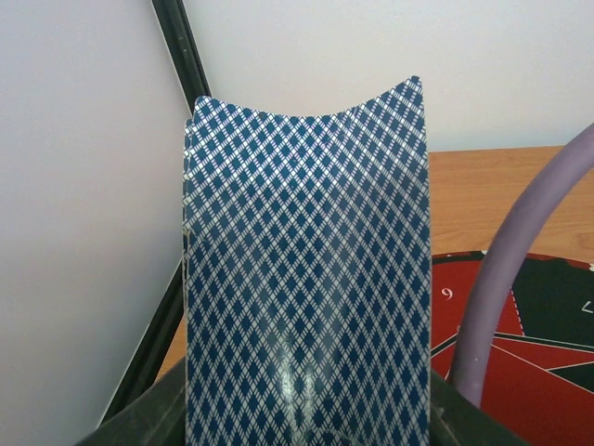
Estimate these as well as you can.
Q1. Range to pixel (x=225, y=393)?
A1. 6.7 centimetres.

Q2. Which is further into the scene, pixel (x=282, y=68) or pixel (x=267, y=294)?
A2. Pixel (x=282, y=68).

Q3. Using depth, how far is pixel (x=267, y=294) from pixel (x=225, y=393)?
A3. 2.0 centimetres.

